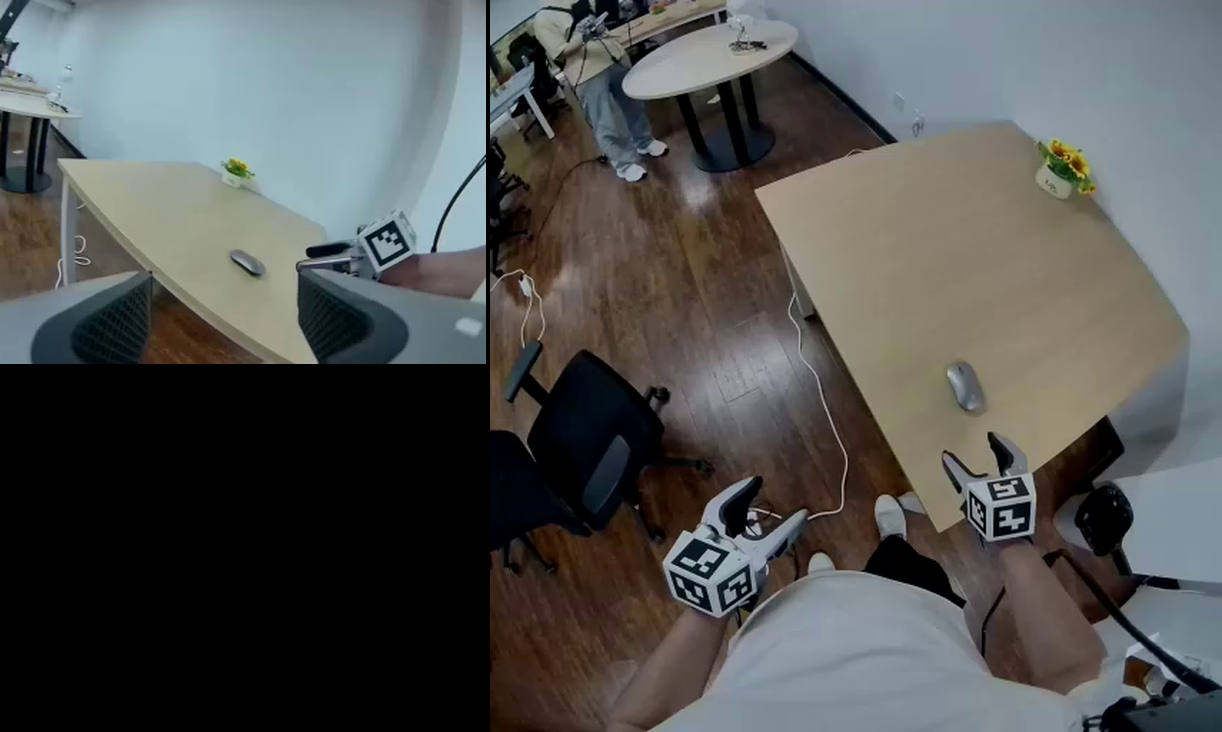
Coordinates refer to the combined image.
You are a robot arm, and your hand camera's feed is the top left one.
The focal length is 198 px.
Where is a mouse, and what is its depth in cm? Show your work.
Pixel: (247, 261)
Edges: (230, 251), (263, 273)
Span in pixels = sqrt((263 - 230)^2 + (273 - 251)^2) = 40 px
Actual span ≈ 10.9 cm
Distance from the camera = focal length * actual span / span in pixels = 198 * 10.9 / 40 = 54.0 cm
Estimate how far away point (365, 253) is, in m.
0.263
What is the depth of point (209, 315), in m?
0.361
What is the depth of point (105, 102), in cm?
209.9
